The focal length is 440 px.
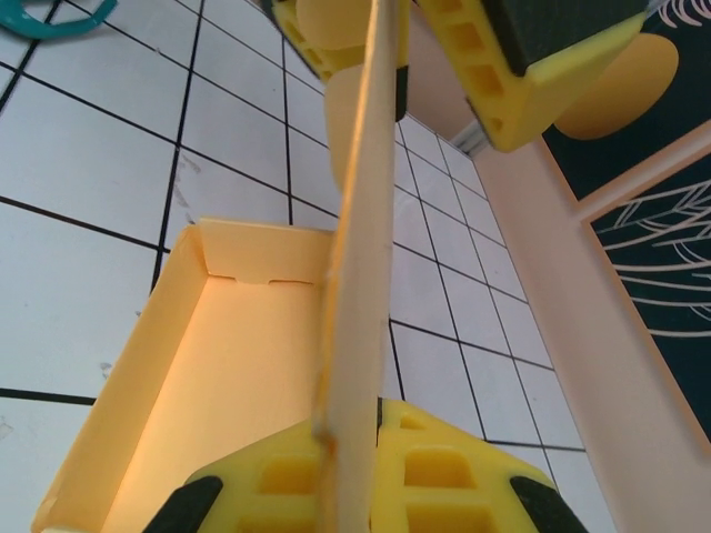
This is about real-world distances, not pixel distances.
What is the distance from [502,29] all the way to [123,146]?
28.4 centimetres

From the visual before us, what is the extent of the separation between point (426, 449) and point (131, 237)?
24.9 cm

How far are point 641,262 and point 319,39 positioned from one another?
0.559 m

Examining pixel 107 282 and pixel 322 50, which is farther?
pixel 107 282

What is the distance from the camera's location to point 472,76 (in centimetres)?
10.6

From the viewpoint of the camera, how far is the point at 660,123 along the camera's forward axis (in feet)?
1.955

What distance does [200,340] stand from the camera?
227mm

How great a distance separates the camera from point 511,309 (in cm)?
57.6

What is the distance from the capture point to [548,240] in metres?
0.670

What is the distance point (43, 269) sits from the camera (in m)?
0.222

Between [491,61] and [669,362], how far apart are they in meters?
0.551

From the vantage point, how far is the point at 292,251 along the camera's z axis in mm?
239

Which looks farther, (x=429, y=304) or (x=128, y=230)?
(x=429, y=304)

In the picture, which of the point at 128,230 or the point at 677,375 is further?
the point at 677,375

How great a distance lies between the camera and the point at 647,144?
602 millimetres

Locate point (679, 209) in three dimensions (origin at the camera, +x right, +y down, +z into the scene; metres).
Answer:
(0.408, -0.078, 0.547)

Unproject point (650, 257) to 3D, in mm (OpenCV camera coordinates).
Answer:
(377, -18, 556)

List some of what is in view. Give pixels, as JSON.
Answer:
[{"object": "upright thin wall", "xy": [361, 244]}]
